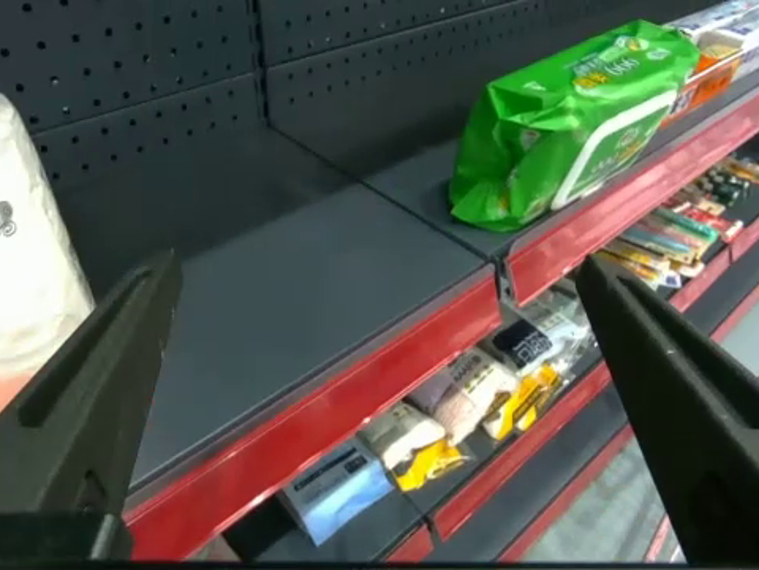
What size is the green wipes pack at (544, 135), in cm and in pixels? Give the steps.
True span ≈ 20.7 cm
Edges: (453, 181), (696, 59)
Span in the image = √((696 - 453)² + (181 - 59)²) = 272 px
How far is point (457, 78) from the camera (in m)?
0.633
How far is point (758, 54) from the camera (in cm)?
59.4
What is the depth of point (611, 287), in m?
0.113
